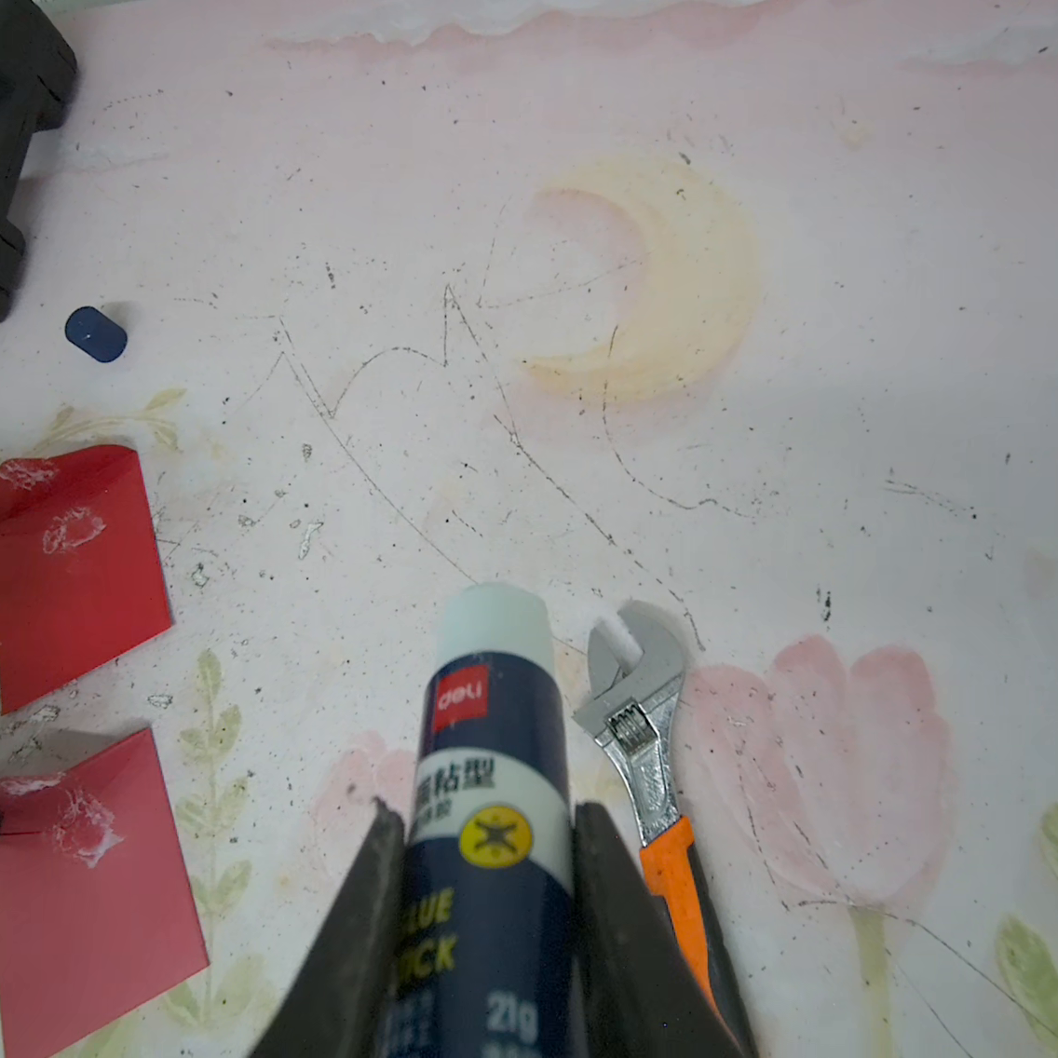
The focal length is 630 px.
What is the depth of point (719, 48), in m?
0.383
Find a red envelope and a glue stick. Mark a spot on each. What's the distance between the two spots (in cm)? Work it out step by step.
Red envelope: at (63, 516), depth ≈ 38.0 cm
Glue stick: at (480, 982), depth ≈ 6.5 cm
Offset across the image ≈ 25.5 cm
Depth offset = 38.0 − 6.5 = 31.5 cm
Distance = √(offset across the image² + depth offset²) = √(25.5² + 31.5²) = 40.5 cm
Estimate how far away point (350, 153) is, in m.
0.419
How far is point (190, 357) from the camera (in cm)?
39.8
